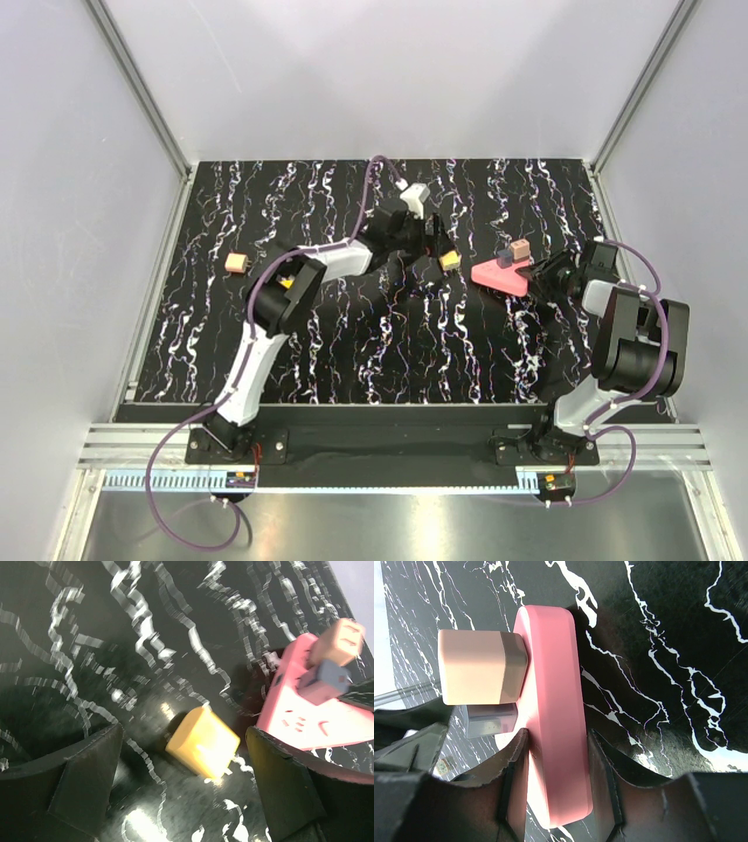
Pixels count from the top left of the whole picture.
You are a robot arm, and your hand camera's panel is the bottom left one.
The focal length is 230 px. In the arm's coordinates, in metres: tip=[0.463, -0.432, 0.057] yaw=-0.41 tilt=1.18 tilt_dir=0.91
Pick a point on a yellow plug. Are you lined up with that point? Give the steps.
Yellow plug: at (201, 742)
Spot straight below the gripper: (159, 737)
Offset right in the picture ≈ 0.019 m
Offset up in the picture ≈ -0.005 m
Picture right, in the arm's axes = (cos(yaw), sin(yaw)) = (cos(-0.41), sin(-0.41)) = (0.917, -0.399)
Picture up, in the arm's axes = (-sin(yaw), cos(yaw)) = (0.399, 0.917)
Move = offset right * picture right + offset up * picture up = 0.019 * (0.917, -0.399) + (-0.005) * (0.399, 0.917) = (0.015, -0.012) m
Goal = tip + move = (0.463, -0.432) + (0.015, -0.012) = (0.478, -0.444) m
Length of the move = sqrt(0.015^2 + (-0.012)^2) = 0.019 m
Lined up (within 0.02 m)? 0.019 < 0.02, so yes
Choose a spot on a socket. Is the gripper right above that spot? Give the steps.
Socket: at (309, 713)
Spot straight below the gripper: (159, 737)
Offset right in the picture ≈ 0.139 m
Offset up in the picture ≈ 0.028 m
Picture right, in the arm's axes = (cos(yaw), sin(yaw)) = (cos(-0.41), sin(-0.41)) = (0.917, -0.399)
Picture up, in the arm's axes = (-sin(yaw), cos(yaw)) = (0.399, 0.917)
Move = offset right * picture right + offset up * picture up = 0.139 * (0.917, -0.399) + 0.028 * (0.399, 0.917) = (0.139, -0.030) m
Goal = tip + move = (0.463, -0.432) + (0.139, -0.030) = (0.602, -0.462) m
Length of the move = sqrt(0.139^2 + (-0.030)^2) = 0.142 m
Lined up (within 0.02 m)? 0.142 >= 0.02, so no
